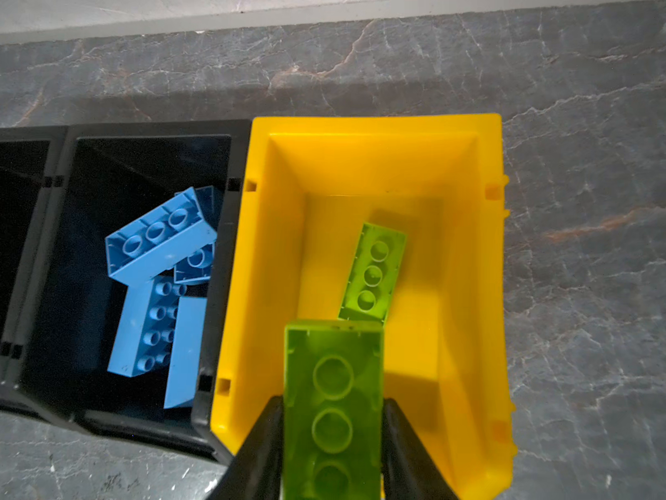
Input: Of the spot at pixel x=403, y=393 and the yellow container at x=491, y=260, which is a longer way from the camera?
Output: the spot at pixel x=403, y=393
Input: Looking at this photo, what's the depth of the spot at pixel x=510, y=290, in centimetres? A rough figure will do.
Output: approx. 18cm
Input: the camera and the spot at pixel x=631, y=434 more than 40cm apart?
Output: no
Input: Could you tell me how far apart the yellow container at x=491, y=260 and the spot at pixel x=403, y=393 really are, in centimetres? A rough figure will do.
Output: approx. 11cm
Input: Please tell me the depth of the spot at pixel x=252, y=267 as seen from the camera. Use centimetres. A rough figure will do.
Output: approx. 13cm
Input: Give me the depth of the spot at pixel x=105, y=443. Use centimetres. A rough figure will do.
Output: approx. 22cm
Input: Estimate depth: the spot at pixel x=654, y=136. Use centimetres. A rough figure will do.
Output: approx. 18cm
